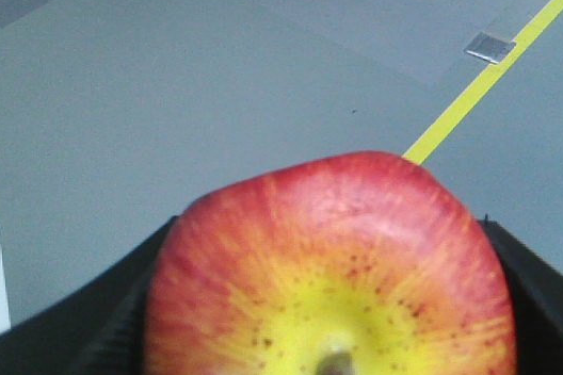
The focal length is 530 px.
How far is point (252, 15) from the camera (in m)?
1.93
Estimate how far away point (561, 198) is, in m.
1.27
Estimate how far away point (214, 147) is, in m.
1.51
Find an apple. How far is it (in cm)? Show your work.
Position in the image: (336, 275)
Endpoints: (154, 274), (502, 274)
Size in pixels = 502 - 154 = 348 px
Physical size ≈ 6.1 cm
Distance = focal length · physical size / size in pixels = 530 · 6.1 / 348 = 9.3 cm
